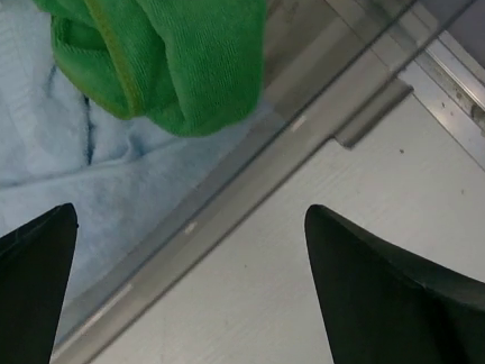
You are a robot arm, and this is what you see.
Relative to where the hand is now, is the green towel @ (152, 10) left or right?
left
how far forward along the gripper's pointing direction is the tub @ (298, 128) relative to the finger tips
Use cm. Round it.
approx. 11 cm
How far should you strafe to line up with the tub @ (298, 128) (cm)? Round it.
6 cm to the right
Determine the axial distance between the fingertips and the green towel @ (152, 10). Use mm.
approx. 87 mm
